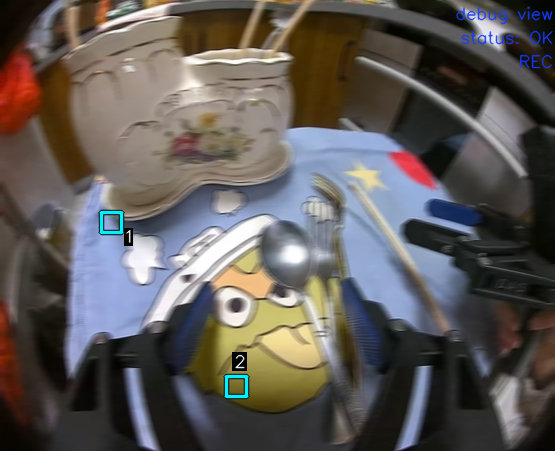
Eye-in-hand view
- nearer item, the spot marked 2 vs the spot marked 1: The spot marked 2.
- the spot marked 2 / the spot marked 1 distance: 6.7 inches.
